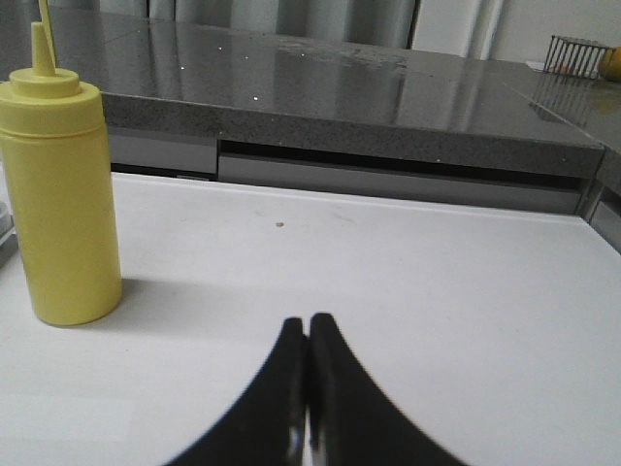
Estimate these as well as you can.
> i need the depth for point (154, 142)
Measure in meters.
approximately 0.569 meters
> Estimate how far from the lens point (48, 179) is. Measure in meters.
approximately 0.293 meters
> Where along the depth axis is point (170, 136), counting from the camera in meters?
approximately 0.565 meters
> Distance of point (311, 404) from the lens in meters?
approximately 0.095 meters
